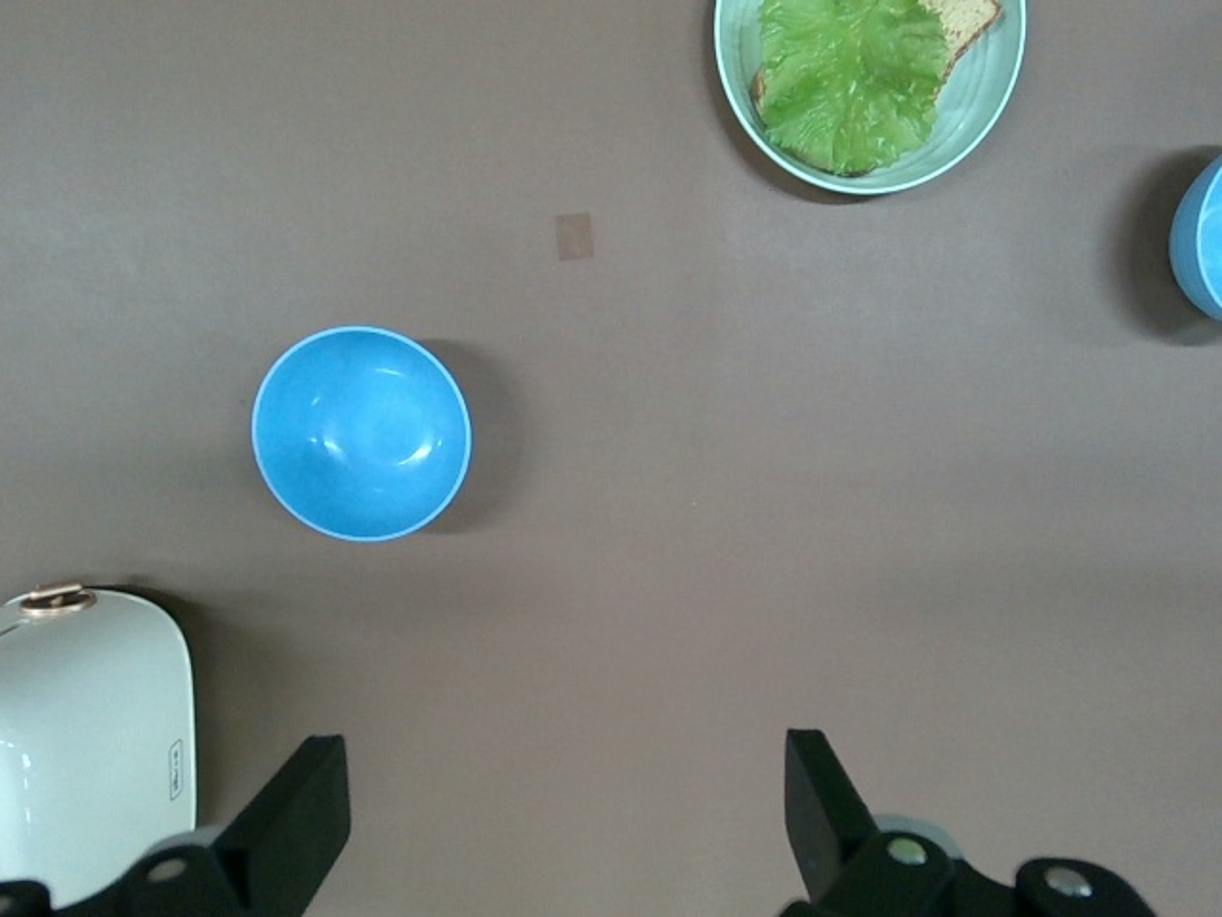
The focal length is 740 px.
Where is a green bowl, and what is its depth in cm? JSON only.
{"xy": [982, 81], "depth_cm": 48.4}
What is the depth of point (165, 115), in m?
0.476
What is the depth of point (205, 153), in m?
0.480
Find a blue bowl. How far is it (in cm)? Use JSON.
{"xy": [363, 421], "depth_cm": 50.3}
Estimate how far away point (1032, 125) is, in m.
0.497
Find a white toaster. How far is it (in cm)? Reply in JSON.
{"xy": [96, 663], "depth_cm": 43.8}
